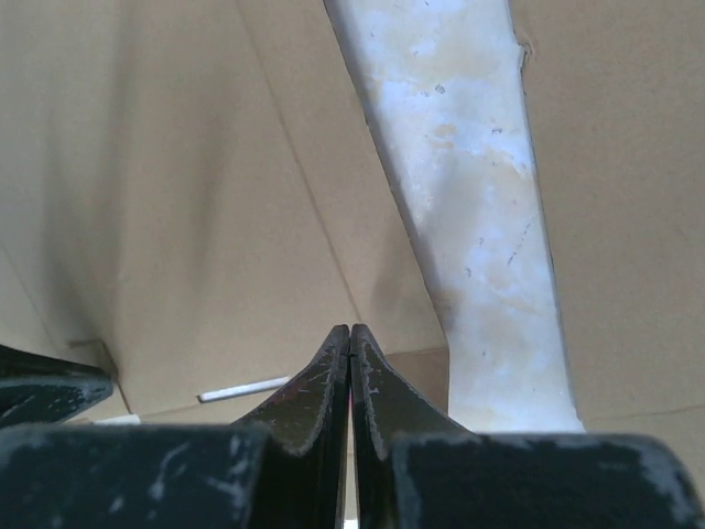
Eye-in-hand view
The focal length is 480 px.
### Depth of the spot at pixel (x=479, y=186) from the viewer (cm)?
Around 15.5 cm.

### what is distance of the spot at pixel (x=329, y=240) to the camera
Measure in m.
Around 0.176 m.

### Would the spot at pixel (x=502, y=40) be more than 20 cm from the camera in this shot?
No.

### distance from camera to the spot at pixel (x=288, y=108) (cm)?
Around 16.8 cm.

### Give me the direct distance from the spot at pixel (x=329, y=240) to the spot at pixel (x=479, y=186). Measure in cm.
Around 5.7 cm.

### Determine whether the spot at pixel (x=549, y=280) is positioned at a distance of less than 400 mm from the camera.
Yes.

